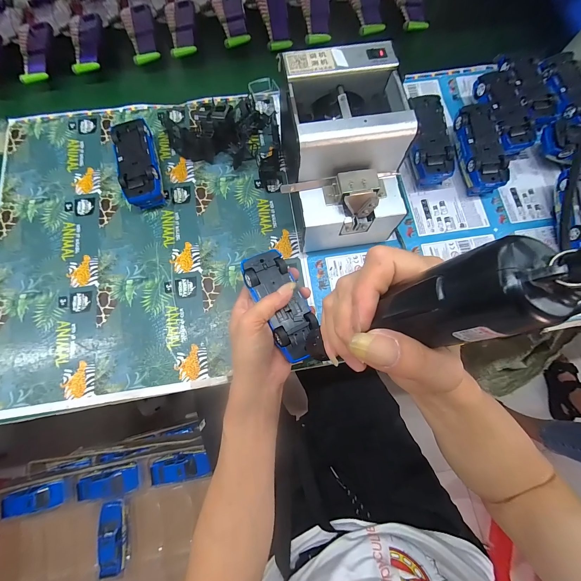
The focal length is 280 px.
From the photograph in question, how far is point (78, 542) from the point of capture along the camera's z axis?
61.2 cm

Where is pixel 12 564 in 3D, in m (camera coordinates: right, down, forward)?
(-0.602, 0.595, 0.597)

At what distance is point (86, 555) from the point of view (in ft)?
1.979

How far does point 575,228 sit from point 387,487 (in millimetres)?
447

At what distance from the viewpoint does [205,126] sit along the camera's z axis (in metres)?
0.393

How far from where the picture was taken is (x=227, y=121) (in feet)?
1.320

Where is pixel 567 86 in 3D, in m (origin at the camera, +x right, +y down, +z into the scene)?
(0.432, -0.318, 0.430)

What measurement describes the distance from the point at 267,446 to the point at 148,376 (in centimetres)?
17.4

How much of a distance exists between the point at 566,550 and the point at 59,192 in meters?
0.705

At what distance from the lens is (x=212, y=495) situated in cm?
29.9

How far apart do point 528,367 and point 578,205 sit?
589mm

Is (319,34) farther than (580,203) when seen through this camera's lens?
Yes

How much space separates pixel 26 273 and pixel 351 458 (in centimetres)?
55.1

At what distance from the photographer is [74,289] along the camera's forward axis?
37.6 cm

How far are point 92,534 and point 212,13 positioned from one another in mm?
1073

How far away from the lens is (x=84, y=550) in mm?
605

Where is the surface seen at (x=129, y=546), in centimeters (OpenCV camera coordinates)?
(-34.8, 55.2, 59.5)

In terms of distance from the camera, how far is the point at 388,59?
296 mm

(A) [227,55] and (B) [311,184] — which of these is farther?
(A) [227,55]

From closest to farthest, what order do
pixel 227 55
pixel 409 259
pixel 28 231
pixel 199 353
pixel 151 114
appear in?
pixel 409 259 < pixel 199 353 < pixel 28 231 < pixel 151 114 < pixel 227 55

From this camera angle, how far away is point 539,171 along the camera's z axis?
438 mm

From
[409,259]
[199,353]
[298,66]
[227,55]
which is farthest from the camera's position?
[227,55]

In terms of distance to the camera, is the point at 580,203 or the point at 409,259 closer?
the point at 409,259
